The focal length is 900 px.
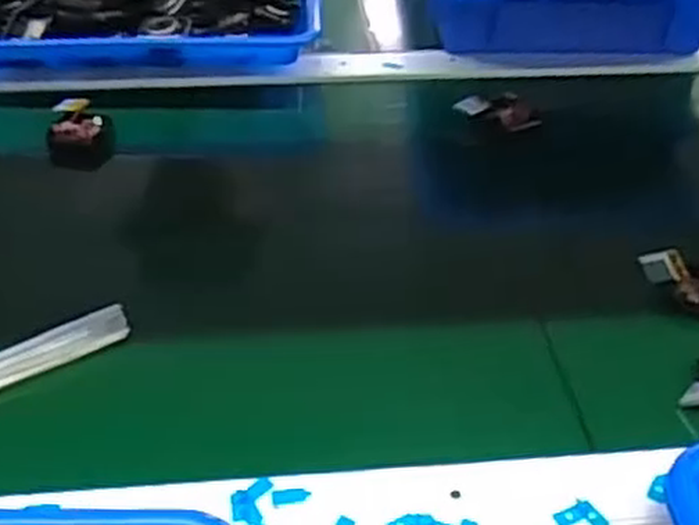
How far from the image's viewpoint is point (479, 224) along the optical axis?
763 mm

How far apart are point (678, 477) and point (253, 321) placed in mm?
853

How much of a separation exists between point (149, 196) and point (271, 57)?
48.4 cm

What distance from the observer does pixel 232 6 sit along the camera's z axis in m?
0.723

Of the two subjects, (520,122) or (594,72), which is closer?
(520,122)

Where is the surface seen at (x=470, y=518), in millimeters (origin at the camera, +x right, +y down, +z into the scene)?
(51, 108, 378)

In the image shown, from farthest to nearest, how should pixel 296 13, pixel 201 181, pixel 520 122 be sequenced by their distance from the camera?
1. pixel 201 181
2. pixel 296 13
3. pixel 520 122

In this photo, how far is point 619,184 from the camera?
807 mm

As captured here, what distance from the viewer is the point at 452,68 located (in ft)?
2.436

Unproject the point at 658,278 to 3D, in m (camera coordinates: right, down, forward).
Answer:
(0.171, 0.009, 0.497)

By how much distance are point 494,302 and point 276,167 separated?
0.444m

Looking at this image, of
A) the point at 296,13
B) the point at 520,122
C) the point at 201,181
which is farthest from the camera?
the point at 201,181

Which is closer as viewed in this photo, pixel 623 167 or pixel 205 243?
pixel 623 167

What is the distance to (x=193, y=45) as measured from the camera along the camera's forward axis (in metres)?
0.664

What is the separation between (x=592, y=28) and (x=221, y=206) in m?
0.552

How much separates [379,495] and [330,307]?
0.781 metres

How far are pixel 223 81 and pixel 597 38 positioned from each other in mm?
311

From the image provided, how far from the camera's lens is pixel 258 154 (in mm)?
1124

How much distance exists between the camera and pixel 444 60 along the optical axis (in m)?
0.737

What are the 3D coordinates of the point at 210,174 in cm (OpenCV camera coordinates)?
(-17.4, -11.0, 112.1)

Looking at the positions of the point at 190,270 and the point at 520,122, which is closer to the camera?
the point at 520,122

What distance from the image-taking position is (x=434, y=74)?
2.428ft

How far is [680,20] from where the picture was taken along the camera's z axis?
0.725 metres
